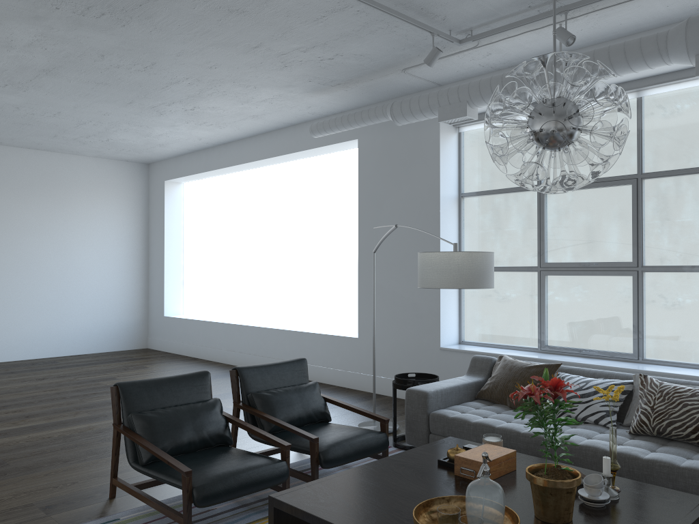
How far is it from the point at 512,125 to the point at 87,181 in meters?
8.88

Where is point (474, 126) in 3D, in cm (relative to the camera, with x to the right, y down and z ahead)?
(127, -138, 618)

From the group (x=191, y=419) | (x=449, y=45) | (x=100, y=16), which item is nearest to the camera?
(x=191, y=419)

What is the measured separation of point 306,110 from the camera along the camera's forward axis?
23.2 feet

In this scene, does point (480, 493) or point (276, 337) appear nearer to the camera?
point (480, 493)

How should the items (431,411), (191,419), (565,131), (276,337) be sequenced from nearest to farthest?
(565,131)
(191,419)
(431,411)
(276,337)

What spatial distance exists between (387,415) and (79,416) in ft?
9.43

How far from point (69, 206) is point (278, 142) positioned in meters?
3.98

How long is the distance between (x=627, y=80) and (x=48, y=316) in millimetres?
8611

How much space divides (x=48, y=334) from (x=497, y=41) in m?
8.00

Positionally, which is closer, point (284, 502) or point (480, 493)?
point (480, 493)

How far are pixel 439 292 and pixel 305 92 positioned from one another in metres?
2.50

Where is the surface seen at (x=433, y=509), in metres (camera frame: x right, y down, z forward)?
(0.33, 0.96, 2.36)

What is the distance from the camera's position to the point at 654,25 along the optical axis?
15.1ft

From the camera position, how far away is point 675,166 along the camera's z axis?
18410 millimetres

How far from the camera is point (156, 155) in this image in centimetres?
979

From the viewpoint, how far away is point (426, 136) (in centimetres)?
623

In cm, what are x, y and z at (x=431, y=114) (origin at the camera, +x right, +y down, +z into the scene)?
(73, -131, 539)

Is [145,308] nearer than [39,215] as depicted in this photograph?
No

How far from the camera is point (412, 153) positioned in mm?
6364

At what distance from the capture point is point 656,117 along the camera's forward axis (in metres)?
18.3

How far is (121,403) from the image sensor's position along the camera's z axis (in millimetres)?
3590

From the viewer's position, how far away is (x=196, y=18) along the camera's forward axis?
14.7 ft
